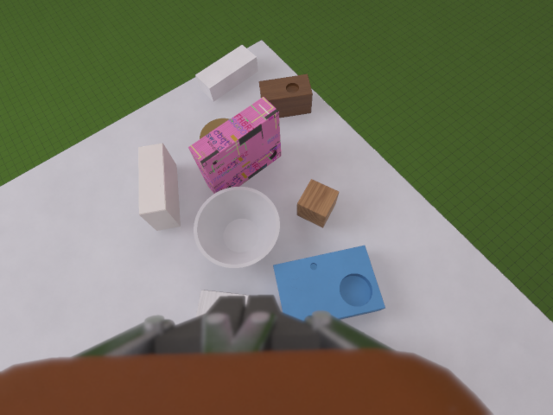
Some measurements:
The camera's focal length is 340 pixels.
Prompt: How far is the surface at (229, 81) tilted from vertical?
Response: 1 degree

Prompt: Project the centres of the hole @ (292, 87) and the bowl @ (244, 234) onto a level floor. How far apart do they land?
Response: 7.4 inches

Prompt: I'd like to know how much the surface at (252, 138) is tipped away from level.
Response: 90 degrees

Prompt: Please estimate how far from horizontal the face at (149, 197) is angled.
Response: 0 degrees

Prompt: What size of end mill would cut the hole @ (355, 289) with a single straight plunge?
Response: 1.3 inches

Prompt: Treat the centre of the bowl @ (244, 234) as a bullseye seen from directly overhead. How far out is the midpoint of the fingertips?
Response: 4.8 inches

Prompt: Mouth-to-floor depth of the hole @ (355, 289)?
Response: 0.4 inches

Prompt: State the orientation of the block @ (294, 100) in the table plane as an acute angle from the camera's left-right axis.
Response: 9 degrees

